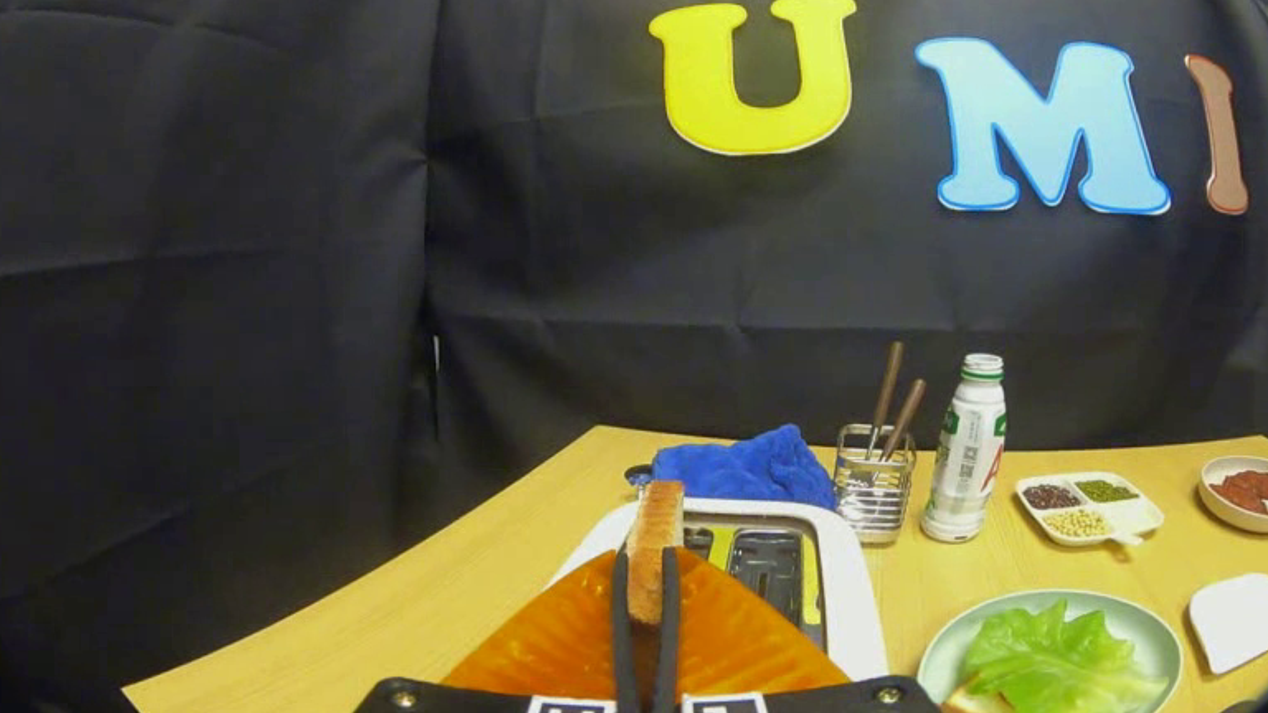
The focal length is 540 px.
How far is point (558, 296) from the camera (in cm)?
83.7
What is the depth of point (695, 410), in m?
0.783
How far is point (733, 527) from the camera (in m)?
0.230
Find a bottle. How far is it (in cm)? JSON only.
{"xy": [966, 449], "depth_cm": 41.0}
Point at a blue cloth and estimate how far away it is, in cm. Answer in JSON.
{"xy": [748, 467], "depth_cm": 51.6}
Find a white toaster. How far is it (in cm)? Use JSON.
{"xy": [851, 599], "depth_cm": 16.1}
